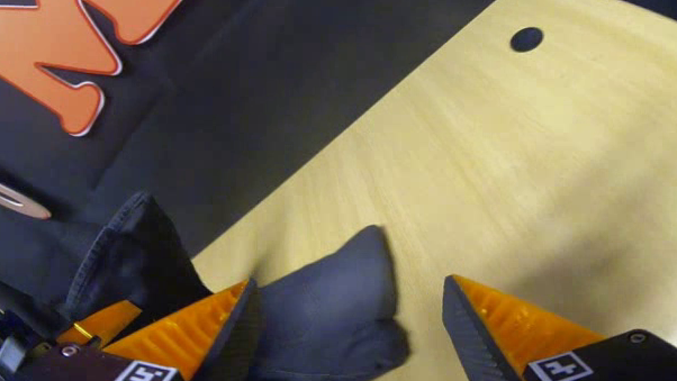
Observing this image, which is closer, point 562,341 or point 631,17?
point 562,341

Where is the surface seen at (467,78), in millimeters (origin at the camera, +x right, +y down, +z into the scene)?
(193, -183, 484)

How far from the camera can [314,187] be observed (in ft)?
2.05

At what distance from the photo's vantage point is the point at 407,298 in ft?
1.27

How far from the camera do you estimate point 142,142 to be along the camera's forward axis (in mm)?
526

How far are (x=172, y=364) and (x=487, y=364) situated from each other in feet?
0.30

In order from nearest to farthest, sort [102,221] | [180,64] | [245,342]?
[245,342] < [180,64] < [102,221]

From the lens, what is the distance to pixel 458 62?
514 millimetres

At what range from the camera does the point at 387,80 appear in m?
0.59

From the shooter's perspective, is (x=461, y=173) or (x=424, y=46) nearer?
(x=461, y=173)

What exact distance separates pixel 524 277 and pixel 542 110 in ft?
0.72

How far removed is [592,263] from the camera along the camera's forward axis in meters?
0.26

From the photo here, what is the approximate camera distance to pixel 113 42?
0.38 meters

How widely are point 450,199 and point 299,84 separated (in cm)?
31.2

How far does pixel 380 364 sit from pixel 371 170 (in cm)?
31.6

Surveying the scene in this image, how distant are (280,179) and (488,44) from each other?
466 mm

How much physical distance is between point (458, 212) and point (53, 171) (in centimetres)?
65.8

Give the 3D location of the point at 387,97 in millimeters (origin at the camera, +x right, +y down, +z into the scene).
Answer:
(86, -184, 606)

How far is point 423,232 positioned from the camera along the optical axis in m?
0.42

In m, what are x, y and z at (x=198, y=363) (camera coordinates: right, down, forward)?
(-0.041, 0.061, 0.091)

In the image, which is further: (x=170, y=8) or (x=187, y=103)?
(x=187, y=103)

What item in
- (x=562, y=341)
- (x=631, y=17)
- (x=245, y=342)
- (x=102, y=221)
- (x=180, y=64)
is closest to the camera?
(x=562, y=341)

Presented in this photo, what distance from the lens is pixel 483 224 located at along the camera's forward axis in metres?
0.36
